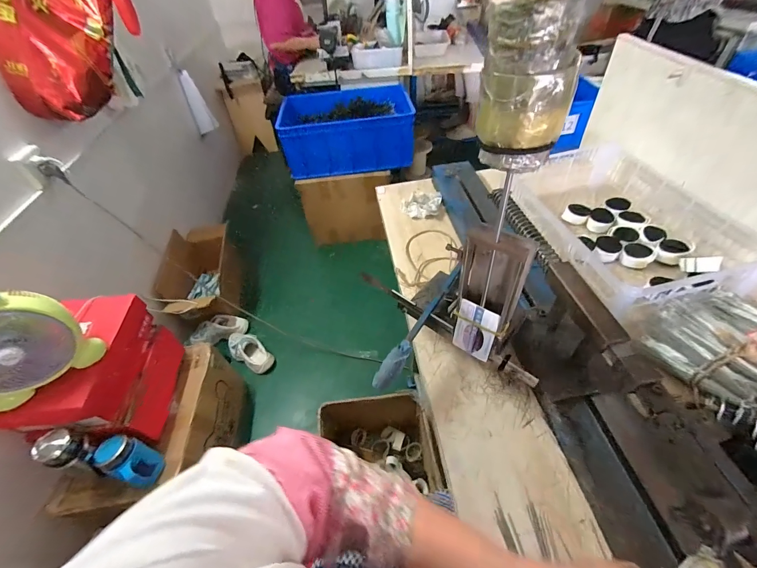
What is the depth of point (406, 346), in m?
0.505
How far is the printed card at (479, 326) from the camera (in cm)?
44.4
